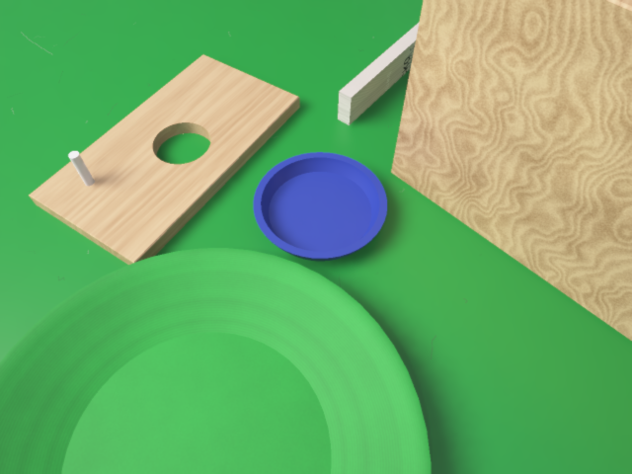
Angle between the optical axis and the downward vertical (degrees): 34
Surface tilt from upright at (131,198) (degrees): 90
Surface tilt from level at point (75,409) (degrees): 22
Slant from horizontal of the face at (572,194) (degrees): 90
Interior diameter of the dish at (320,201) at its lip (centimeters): 6.0
